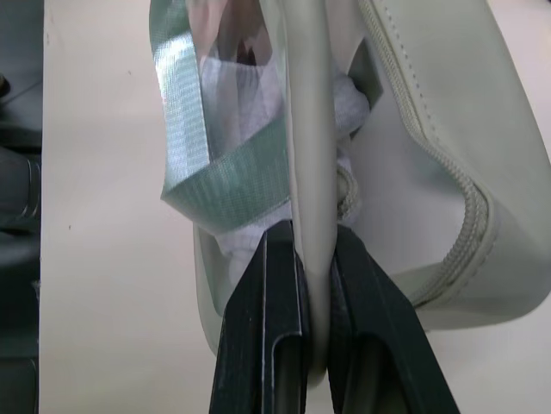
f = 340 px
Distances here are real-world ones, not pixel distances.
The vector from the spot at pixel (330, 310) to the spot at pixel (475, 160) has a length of 5.2 centimeters.
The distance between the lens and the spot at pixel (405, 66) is 8.9 centimeters.
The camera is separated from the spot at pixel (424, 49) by 9.0 centimeters.
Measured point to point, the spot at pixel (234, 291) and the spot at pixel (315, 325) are 1.7 centimeters apart.
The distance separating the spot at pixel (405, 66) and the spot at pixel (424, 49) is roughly 0.8 centimeters.
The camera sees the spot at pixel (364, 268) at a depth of 6.7 centimeters.
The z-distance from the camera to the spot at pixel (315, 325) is 6.7 centimeters.
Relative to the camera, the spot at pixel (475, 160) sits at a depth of 8.2 centimeters.
